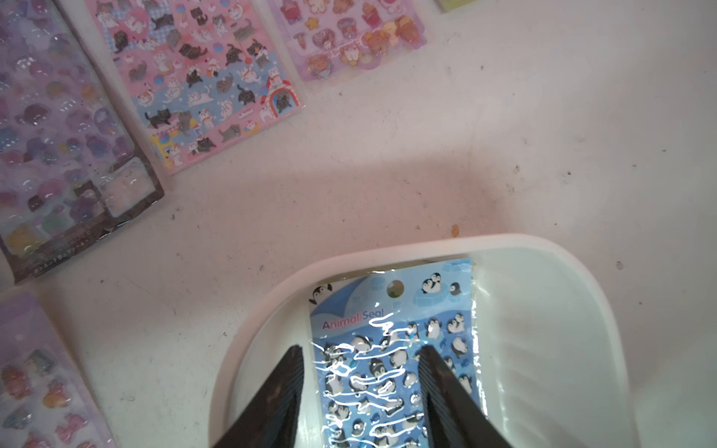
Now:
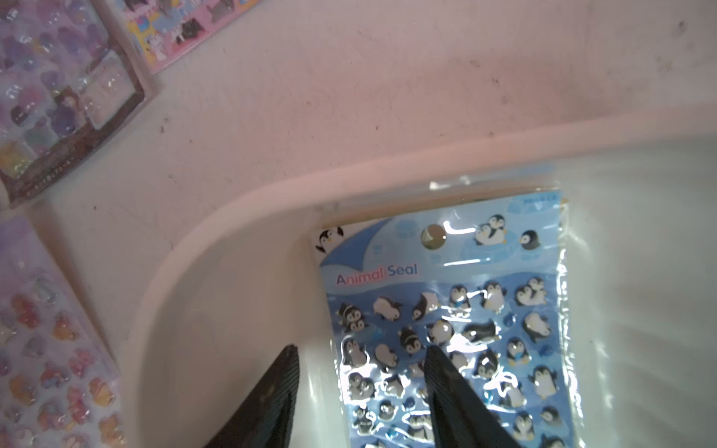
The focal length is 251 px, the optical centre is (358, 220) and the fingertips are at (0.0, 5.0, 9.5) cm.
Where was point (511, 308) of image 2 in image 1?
[444, 335]
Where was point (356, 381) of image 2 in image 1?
[334, 407]
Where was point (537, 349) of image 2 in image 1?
[460, 362]
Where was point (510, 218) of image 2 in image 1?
[443, 275]
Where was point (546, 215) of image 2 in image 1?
[465, 273]
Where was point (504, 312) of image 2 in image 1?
[440, 338]
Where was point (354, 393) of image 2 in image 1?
[332, 417]
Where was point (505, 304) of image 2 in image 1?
[440, 333]
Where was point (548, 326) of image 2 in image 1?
[466, 345]
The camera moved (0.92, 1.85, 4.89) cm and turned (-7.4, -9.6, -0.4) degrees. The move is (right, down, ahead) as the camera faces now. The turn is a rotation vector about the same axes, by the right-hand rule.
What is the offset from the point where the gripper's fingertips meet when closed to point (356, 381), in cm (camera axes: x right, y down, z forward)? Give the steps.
In image 1: (334, 407)
Lens distortion: small, but non-square pixels can throw off triangulation
Depth ≈ 11.2 cm
Right of the camera ≈ -0.1 cm
Down from the camera ≈ 6.7 cm
From the fingertips = (right, down, depth) - fingertips = (-0.1, 6.7, 11.2) - (0.0, 5.0, 9.5) = (-0.1, 1.7, 1.7) cm
Between the fingers? no
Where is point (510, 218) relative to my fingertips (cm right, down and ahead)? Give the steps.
In image 1: (443, 275)
Lens distortion: small, but non-square pixels can throw off triangulation
Depth ≈ 10.0 cm
Right of the camera = (x - centre x) · depth / focal length = (510 - 358) · 10.0 / 251 = 6.1 cm
Down from the camera = (y - centre y) · depth / focal length = (218 - 220) · 10.0 / 251 = -0.1 cm
From the fingertips = (right, down, depth) - fingertips = (6.1, -0.1, 10.0) - (0.0, 5.0, 9.5) = (6.1, -5.1, 0.5) cm
Between the fingers? no
